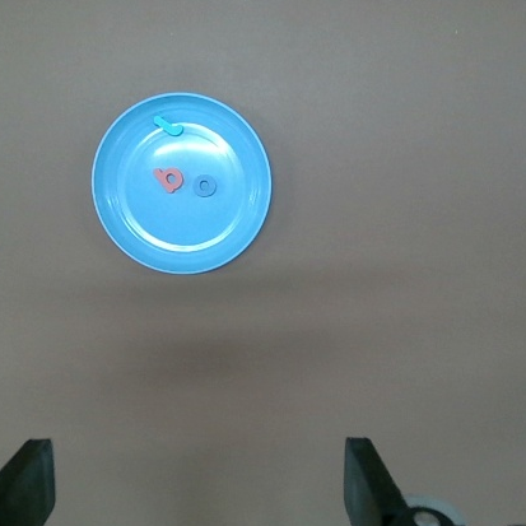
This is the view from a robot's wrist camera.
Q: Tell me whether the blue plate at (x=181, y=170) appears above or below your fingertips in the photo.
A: Above
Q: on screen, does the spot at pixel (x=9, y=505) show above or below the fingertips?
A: Below
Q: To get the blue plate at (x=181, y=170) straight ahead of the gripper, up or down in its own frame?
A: Up
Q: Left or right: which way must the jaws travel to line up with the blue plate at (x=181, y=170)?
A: Left
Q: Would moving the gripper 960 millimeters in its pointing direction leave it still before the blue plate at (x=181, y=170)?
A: No
